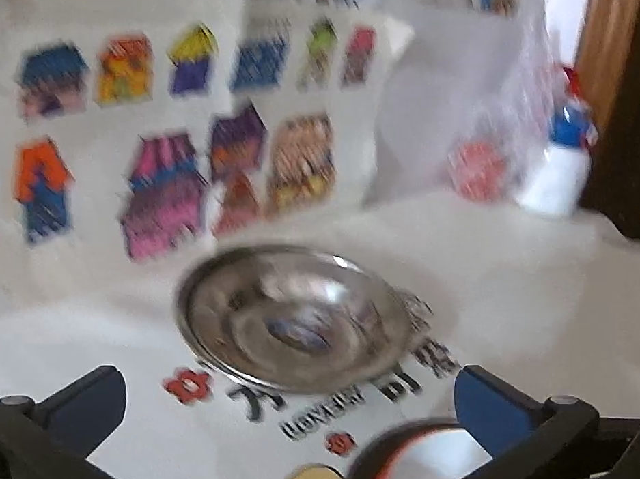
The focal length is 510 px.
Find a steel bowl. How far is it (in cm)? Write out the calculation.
Pixel: (282, 318)
Opposite edges: (175, 306), (411, 332)
Apparent size = sqrt((411 - 175)^2 + (332 - 306)^2) = 237 px
Actual size: about 16.6 cm
Distance = focal length * actual size / apparent size = 510 * 16.6 / 237 = 35.7 cm
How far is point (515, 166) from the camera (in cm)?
58.2
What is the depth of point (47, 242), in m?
0.356
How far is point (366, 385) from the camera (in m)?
0.353
